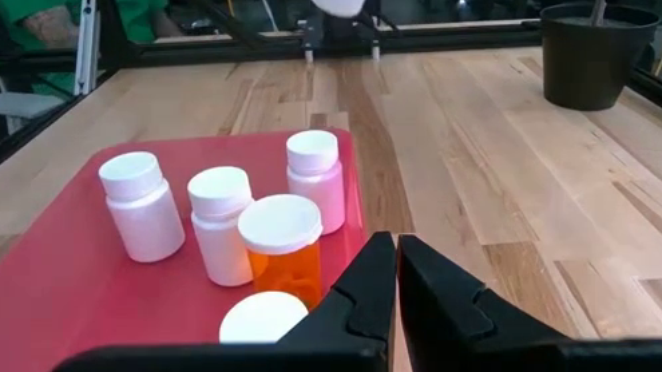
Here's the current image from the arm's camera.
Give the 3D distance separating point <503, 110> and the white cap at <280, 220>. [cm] Roughly 37.1cm in a straight line.
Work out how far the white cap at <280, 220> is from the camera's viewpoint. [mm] 240mm or so.
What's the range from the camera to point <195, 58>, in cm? It's about 74.7cm away.
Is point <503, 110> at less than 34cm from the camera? No
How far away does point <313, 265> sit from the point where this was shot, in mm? Somewhere near 232mm.
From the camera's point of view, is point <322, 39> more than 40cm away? Yes
